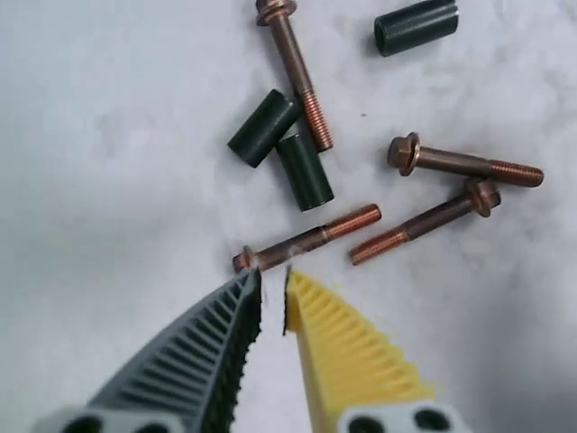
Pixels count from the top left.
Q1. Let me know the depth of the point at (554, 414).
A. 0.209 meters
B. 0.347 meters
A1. A

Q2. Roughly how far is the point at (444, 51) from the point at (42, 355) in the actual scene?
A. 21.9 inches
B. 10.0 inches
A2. B

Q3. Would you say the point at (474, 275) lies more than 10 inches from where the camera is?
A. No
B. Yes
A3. A

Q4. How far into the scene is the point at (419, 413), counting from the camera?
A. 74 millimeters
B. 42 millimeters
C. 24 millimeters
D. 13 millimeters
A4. A

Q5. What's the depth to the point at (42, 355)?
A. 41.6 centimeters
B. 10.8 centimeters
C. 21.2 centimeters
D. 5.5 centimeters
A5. C

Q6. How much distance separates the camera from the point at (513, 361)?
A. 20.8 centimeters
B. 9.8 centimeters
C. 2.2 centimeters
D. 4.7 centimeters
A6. A

